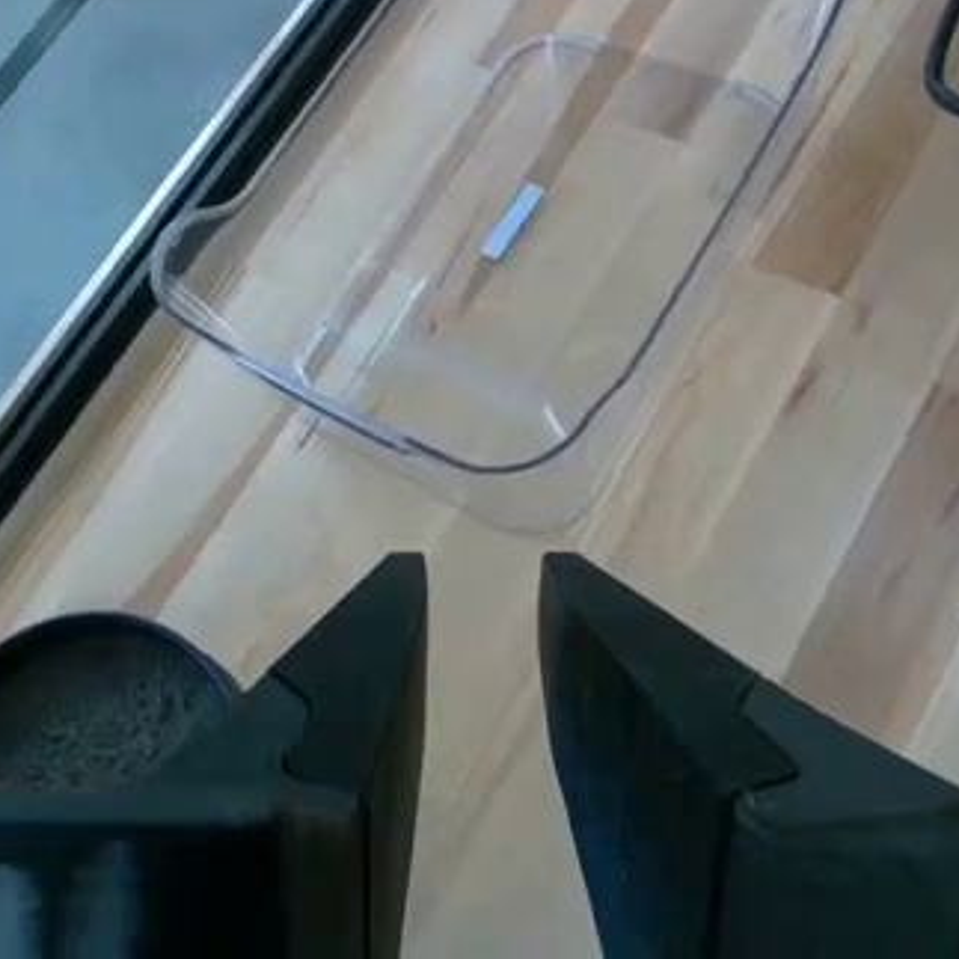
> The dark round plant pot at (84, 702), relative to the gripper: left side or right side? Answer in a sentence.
Relative to the end effector, the dark round plant pot at (84, 702) falls on the left.
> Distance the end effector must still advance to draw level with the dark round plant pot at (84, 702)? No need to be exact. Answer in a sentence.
Looking down the gripper's axis, the fingertips are behind the dark round plant pot at (84, 702) by 16 centimeters.
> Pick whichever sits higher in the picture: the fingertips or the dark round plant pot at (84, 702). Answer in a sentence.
The fingertips are higher in the picture.
